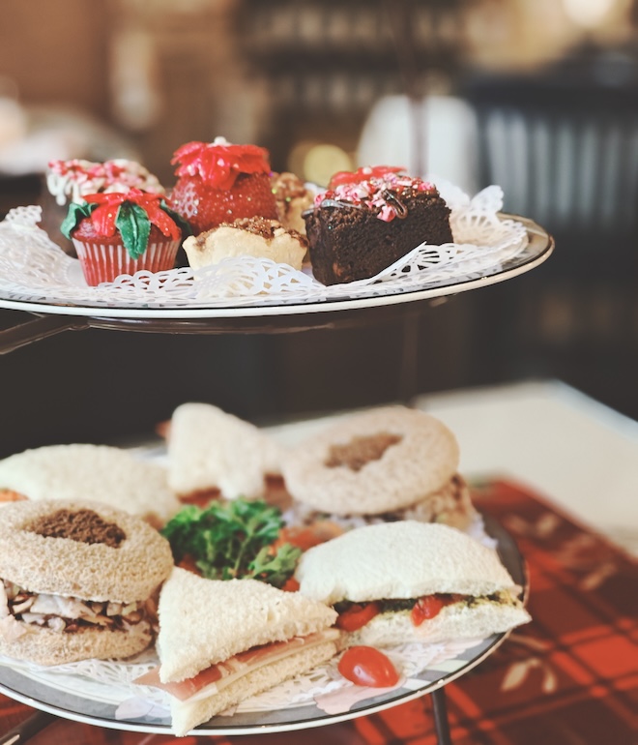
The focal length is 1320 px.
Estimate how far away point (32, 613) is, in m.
0.44
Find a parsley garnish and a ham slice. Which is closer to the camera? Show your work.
Parsley garnish: pixel (233, 541), depth ≈ 49.8 cm
Ham slice: pixel (234, 667), depth ≈ 42.0 cm
Comparison: 42.0 < 49.8
Answer: ham slice
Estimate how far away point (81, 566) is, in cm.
43.2
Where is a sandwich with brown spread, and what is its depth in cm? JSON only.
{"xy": [380, 471], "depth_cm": 51.8}
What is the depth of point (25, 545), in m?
0.43
